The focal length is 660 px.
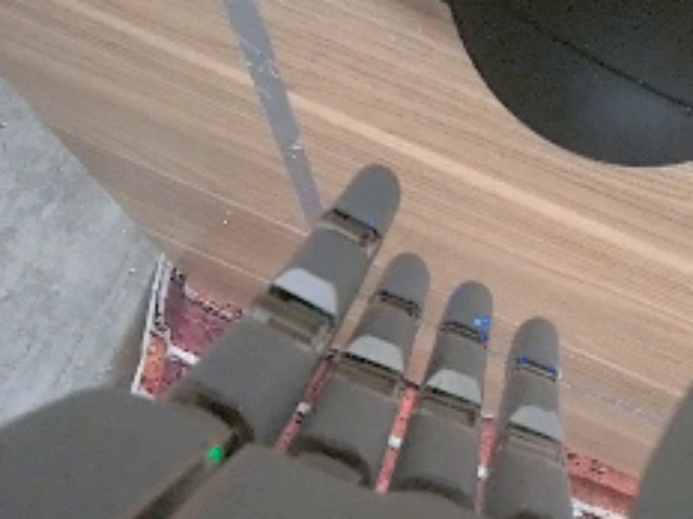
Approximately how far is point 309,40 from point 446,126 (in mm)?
65

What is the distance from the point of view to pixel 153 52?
0.369m

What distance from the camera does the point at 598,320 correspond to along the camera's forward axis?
0.391 m

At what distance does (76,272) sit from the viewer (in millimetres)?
646

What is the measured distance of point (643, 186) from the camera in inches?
10.21

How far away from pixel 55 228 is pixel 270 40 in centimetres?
36.1

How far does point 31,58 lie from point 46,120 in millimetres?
101

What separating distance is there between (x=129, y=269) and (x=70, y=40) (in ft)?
1.124

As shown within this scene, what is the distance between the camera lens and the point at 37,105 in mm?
525

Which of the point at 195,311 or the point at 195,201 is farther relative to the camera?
the point at 195,311

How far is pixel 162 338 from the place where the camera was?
0.811 metres

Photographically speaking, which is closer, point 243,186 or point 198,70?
point 198,70

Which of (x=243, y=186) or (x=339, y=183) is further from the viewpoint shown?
(x=243, y=186)

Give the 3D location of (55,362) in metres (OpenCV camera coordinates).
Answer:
(-0.253, 0.091, 0.660)

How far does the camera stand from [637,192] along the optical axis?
0.265 m

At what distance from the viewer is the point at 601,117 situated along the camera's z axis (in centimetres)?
16.4

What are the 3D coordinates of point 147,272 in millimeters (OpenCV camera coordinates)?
(-196, 18, 753)

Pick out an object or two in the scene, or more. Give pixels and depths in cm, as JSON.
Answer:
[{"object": "black air blower", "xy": [598, 40], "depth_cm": 15.6}]
